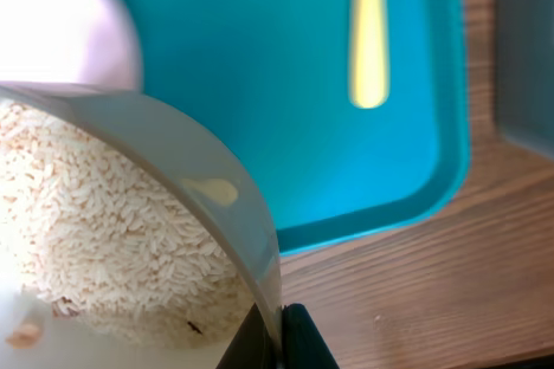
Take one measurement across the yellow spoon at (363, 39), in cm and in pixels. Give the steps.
Real span ≈ 2.3 cm
Opposite edges: (350, 39), (387, 39)
Apparent span = 387 - 350 = 37 px
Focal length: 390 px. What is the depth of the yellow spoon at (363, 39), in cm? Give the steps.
Depth = focal length × real span / apparent span = 390 × 2.3 / 37 = 24.2 cm
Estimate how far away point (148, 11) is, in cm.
22.8
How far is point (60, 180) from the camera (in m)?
0.113
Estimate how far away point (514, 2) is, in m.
0.217
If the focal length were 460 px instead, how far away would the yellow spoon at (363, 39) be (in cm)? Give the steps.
Depth = focal length × real span / apparent span = 460 × 2.3 / 37 = 28.6 cm
